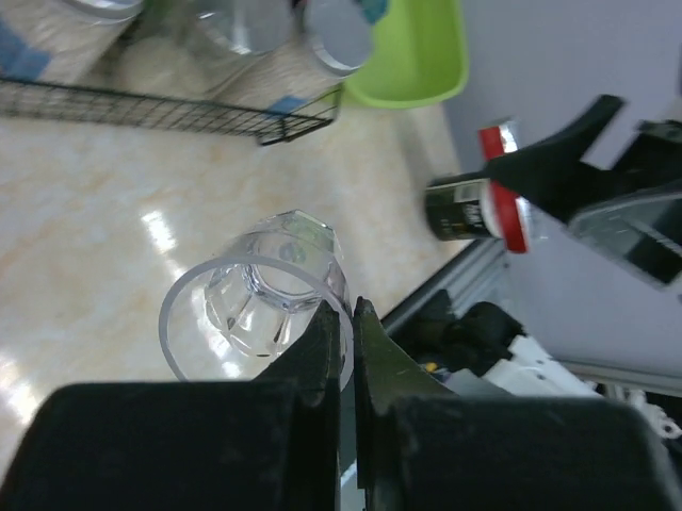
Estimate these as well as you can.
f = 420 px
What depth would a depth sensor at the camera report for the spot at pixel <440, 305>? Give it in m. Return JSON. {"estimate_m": 0.664}
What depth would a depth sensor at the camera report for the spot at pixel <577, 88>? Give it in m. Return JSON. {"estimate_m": 0.615}
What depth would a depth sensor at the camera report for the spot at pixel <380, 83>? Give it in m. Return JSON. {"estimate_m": 0.590}
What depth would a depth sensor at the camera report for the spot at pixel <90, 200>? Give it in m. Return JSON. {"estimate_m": 0.346}
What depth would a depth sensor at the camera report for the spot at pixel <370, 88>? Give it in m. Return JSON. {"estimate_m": 0.575}
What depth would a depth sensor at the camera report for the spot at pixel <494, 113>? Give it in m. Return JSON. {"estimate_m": 0.713}
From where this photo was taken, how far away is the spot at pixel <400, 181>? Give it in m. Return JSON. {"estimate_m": 0.619}
